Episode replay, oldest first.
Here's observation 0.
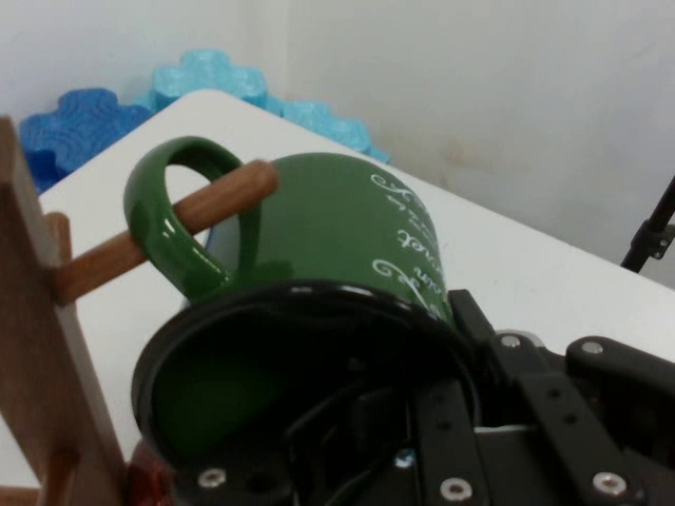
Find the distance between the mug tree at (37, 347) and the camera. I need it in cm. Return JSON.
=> {"value_cm": 15.0}
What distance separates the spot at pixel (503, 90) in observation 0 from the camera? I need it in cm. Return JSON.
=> {"value_cm": 96.2}
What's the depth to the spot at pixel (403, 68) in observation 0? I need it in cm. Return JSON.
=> {"value_cm": 102.3}
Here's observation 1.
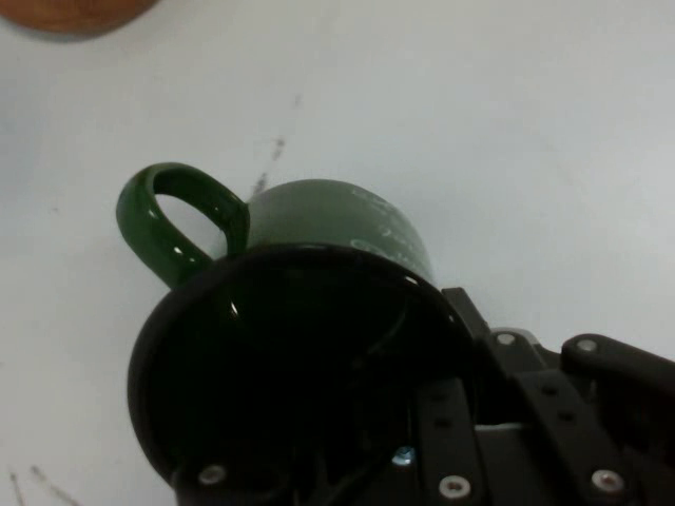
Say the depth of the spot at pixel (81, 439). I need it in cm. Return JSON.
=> {"value_cm": 35.1}
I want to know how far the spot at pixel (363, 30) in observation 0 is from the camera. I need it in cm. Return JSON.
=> {"value_cm": 101.5}
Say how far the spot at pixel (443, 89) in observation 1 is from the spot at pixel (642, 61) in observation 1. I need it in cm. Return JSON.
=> {"value_cm": 9.0}
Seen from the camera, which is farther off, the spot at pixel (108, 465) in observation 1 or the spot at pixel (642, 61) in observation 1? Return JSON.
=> {"value": "spot at pixel (108, 465) in observation 1"}
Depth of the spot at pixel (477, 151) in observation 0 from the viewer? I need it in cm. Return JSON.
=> {"value_cm": 105.8}
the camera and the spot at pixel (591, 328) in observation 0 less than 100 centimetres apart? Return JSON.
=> {"value": true}
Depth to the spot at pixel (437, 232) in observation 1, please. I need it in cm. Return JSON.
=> {"value_cm": 31.6}
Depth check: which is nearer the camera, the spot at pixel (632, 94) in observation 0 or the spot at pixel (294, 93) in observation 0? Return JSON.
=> {"value": "spot at pixel (632, 94) in observation 0"}
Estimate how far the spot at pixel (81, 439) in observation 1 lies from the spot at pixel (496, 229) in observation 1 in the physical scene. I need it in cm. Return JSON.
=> {"value_cm": 24.8}
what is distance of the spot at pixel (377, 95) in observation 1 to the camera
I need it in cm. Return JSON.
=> {"value_cm": 31.9}
